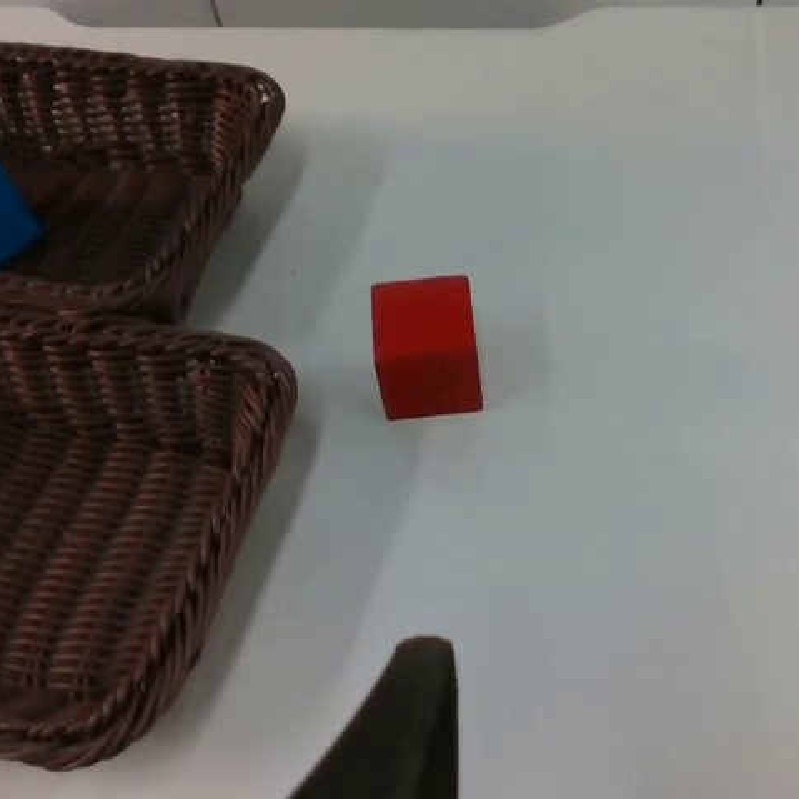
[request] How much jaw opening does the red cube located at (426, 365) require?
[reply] about 46 mm
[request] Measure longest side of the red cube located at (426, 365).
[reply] about 65 mm
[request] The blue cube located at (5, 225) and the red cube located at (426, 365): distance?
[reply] about 262 mm
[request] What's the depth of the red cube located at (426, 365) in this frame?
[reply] about 468 mm
